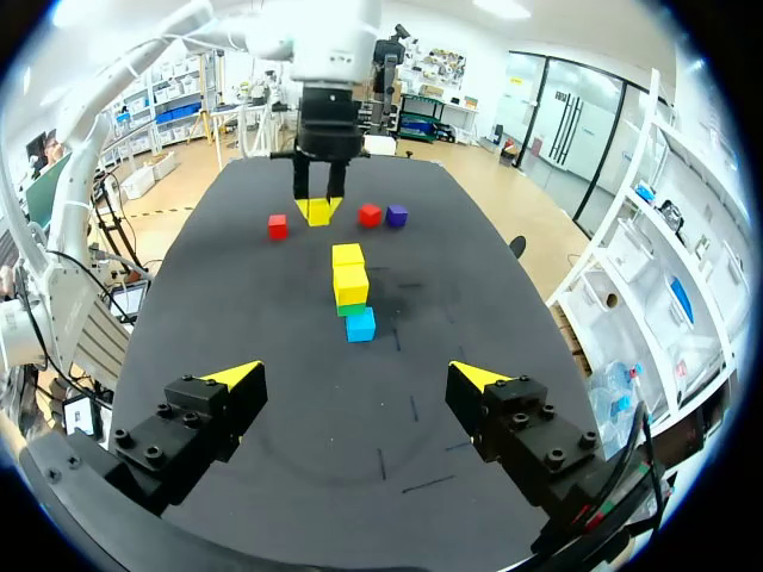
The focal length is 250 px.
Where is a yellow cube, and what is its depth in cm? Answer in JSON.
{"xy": [351, 279], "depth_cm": 24.6}
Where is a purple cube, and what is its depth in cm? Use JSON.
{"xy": [396, 213], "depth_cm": 45.0}
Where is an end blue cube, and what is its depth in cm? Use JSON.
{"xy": [361, 327], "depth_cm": 28.0}
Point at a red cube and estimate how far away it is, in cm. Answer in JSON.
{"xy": [370, 215], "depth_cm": 44.0}
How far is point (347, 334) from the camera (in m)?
0.290
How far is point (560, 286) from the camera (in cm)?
122.4
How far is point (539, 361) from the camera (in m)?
0.295
